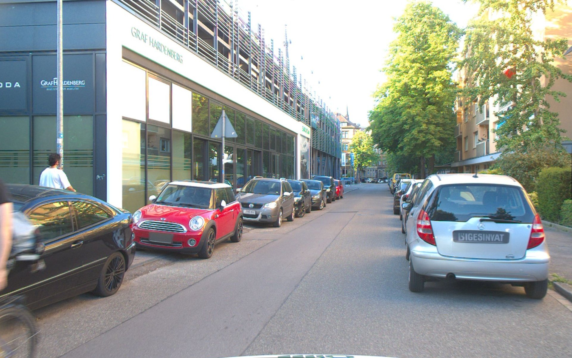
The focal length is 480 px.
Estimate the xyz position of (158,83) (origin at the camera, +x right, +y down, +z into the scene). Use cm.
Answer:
(-420, -280, 1529)

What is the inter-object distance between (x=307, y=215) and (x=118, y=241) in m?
14.5

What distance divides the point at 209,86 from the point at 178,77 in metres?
2.78

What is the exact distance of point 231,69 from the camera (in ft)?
73.8

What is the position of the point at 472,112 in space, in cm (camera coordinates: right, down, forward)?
(1694, -564, 4493)

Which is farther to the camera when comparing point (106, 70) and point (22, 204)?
point (106, 70)

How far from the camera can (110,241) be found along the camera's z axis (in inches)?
258

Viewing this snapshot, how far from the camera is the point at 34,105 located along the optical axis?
12.6 meters

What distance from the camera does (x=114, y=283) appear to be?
21.9 feet

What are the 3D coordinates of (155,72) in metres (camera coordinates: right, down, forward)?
(-4.18, -3.04, 14.85)

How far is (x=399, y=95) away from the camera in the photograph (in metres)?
41.9

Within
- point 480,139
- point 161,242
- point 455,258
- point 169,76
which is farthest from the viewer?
point 480,139

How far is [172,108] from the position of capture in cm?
1633

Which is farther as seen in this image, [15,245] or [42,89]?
[42,89]

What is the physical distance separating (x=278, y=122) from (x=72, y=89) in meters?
19.8

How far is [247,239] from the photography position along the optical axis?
1265 centimetres

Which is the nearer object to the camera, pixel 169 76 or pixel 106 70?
pixel 106 70

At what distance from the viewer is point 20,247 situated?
133 inches

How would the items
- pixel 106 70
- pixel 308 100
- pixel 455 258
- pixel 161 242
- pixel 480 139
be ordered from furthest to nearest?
1. pixel 308 100
2. pixel 480 139
3. pixel 106 70
4. pixel 161 242
5. pixel 455 258

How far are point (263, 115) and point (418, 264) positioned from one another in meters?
22.2

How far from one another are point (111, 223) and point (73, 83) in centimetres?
715

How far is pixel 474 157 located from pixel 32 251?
40.8m

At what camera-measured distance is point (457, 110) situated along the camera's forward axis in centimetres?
5336
